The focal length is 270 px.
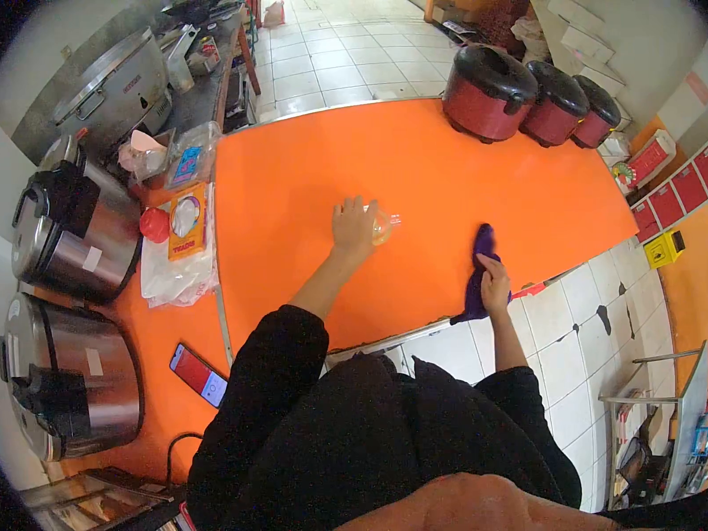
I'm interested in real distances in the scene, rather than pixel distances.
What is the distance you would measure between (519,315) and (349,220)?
146.5 cm

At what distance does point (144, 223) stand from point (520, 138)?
1.209m

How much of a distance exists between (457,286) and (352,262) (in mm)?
277

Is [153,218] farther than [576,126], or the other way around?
[576,126]

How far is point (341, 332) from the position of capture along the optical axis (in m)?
0.546

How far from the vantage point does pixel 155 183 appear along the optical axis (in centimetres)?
58.8

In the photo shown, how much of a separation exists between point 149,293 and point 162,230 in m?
0.169

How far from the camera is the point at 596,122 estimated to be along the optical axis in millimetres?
686

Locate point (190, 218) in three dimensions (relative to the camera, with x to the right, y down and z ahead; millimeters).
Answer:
(-412, -117, 588)

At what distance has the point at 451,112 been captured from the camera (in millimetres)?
704

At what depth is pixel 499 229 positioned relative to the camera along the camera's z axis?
2.878ft

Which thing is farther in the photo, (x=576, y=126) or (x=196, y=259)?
(x=576, y=126)

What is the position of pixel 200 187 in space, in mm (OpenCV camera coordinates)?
(-409, -205, 618)

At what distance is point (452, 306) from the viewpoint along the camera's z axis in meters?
0.584

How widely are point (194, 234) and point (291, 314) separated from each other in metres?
0.370

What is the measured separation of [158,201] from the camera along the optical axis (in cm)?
59.5

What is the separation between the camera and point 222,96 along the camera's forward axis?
2.782ft

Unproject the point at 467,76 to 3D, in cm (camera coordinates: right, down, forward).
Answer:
(31.4, -53.4, 58.1)

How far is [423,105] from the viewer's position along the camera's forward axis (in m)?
0.759

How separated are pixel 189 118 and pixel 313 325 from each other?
2.944 feet
